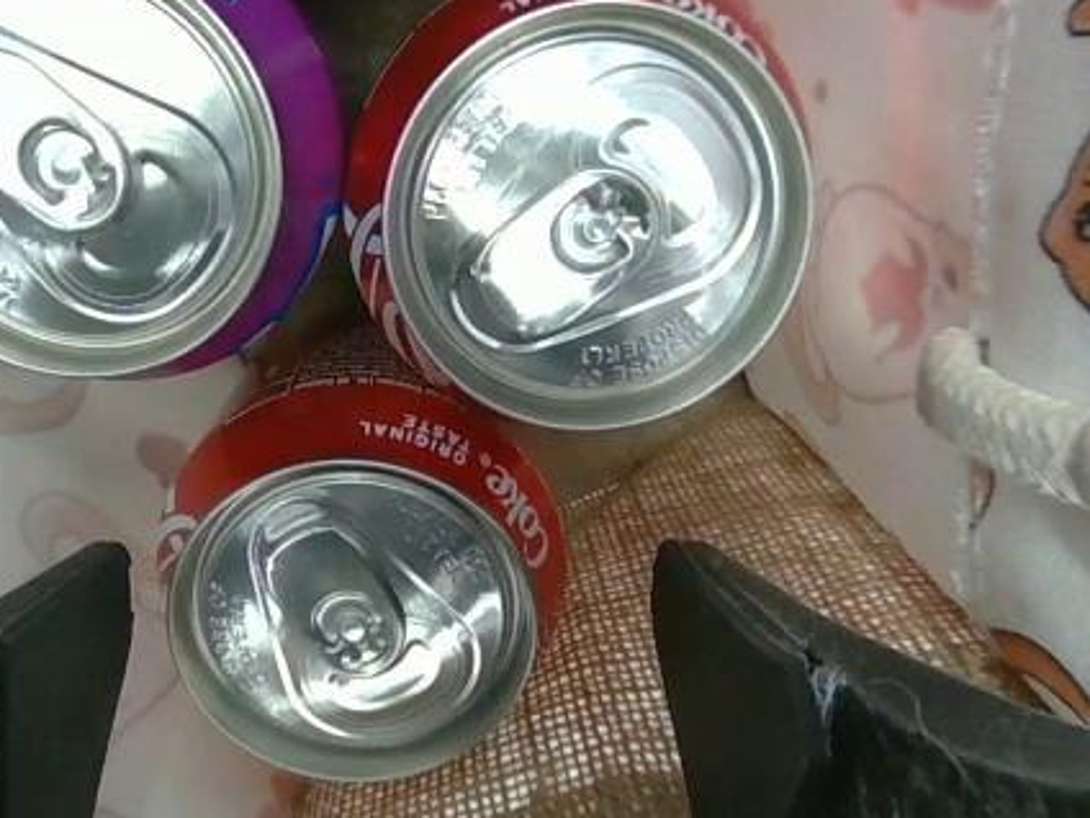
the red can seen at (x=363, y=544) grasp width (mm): 61
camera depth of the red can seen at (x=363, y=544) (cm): 14.4
